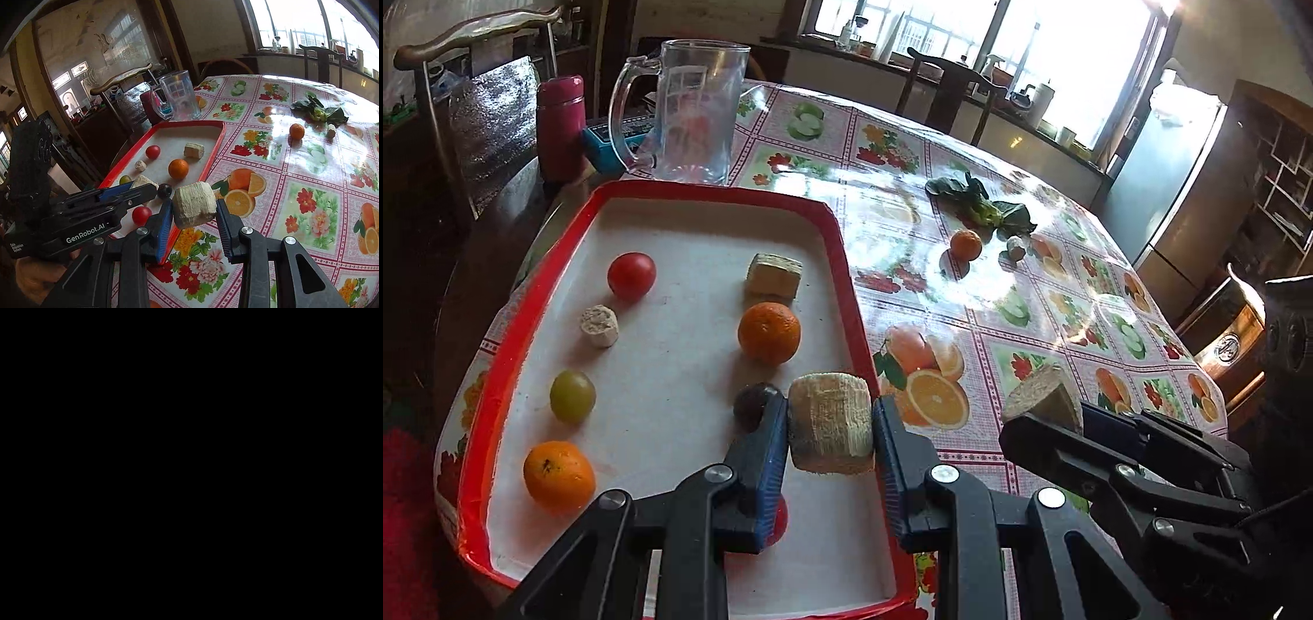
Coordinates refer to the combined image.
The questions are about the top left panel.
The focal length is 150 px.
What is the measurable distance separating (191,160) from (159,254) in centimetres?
23.4

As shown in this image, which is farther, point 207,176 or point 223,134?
point 223,134

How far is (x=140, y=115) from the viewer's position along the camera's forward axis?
2.565ft

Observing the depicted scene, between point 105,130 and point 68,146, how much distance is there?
1.174ft

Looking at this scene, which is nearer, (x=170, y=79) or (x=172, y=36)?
(x=170, y=79)

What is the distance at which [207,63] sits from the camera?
163.8 cm

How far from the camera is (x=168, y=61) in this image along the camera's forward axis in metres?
1.438

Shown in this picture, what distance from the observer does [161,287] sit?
12.7 cm

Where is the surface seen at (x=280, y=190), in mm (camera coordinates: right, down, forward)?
(134, 53, 186)

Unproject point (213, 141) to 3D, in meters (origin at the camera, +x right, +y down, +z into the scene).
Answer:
(0.052, -0.026, 0.316)

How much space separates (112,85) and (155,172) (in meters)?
0.653

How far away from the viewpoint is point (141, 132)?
1.879 feet

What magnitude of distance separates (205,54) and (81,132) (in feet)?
5.347

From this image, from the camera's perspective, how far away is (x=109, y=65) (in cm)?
113.6

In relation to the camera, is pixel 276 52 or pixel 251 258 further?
pixel 276 52

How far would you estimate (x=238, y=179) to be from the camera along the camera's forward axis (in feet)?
0.743

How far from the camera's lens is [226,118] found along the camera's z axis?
0.387 m

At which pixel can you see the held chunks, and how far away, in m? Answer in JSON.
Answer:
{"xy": [194, 206], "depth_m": 0.099}
